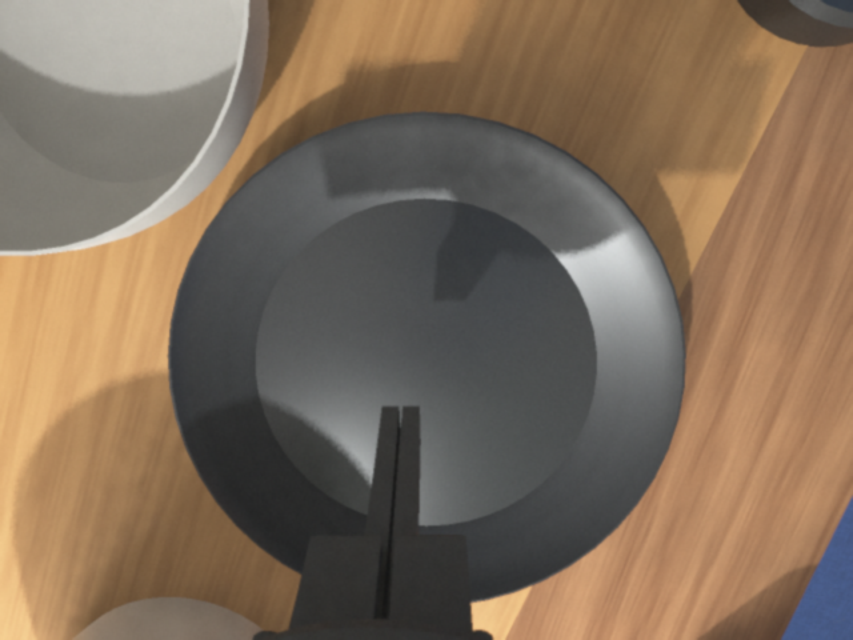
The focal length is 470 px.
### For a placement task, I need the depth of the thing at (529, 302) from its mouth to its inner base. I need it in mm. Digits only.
16

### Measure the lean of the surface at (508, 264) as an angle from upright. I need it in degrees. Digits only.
90

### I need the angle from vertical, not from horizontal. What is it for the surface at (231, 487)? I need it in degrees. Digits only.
56

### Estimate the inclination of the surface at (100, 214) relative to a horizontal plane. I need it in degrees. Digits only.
55

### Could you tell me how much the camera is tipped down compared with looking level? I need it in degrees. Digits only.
78

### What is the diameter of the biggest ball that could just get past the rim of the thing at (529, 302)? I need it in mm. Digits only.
198

